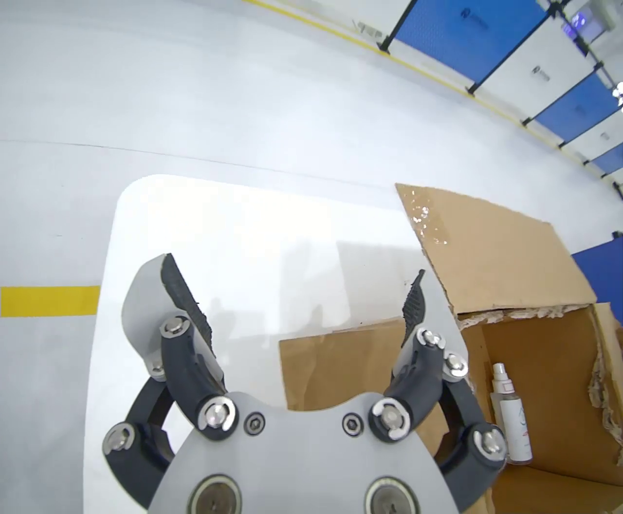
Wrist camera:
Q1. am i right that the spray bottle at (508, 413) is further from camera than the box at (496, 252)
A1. Yep

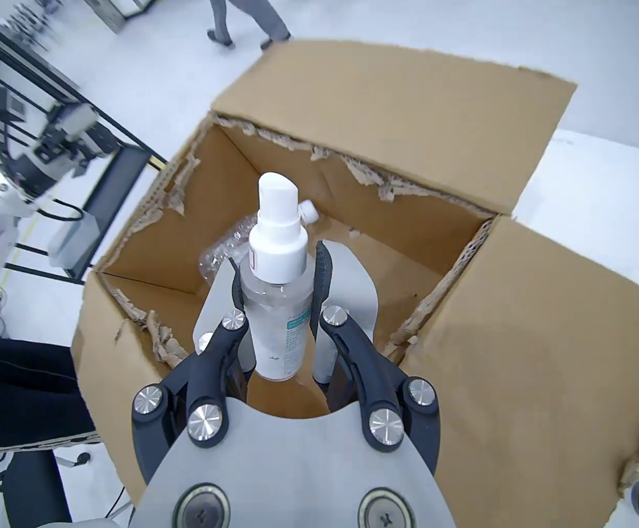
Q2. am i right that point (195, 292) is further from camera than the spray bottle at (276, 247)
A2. Yep

